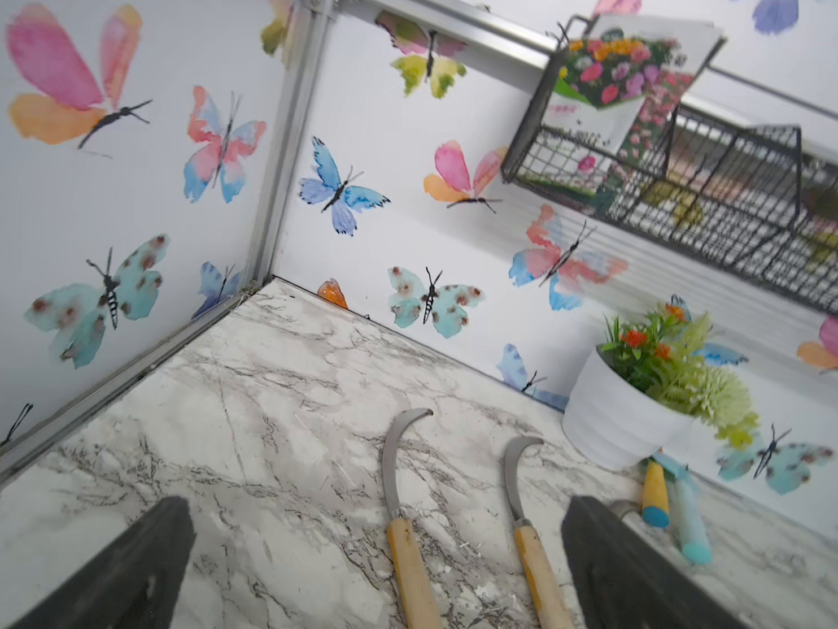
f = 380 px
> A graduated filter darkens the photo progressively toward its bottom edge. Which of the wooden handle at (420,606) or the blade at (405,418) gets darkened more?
The wooden handle.
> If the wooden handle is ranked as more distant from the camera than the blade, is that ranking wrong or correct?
Wrong.
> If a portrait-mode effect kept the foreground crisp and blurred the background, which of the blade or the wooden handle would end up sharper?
The wooden handle.
